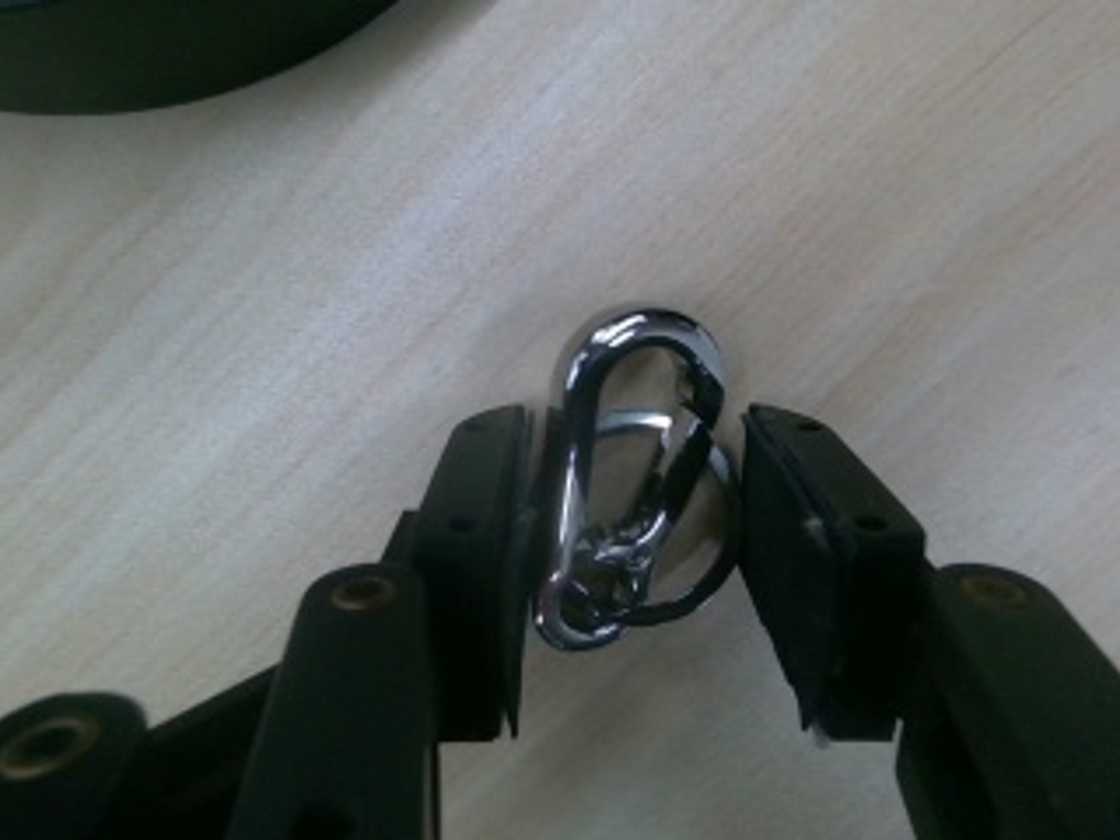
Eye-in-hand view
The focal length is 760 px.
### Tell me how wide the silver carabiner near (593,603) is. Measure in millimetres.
Probably around 24 millimetres.

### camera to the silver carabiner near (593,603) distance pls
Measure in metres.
The camera is 0.090 metres from the silver carabiner near (593,603).

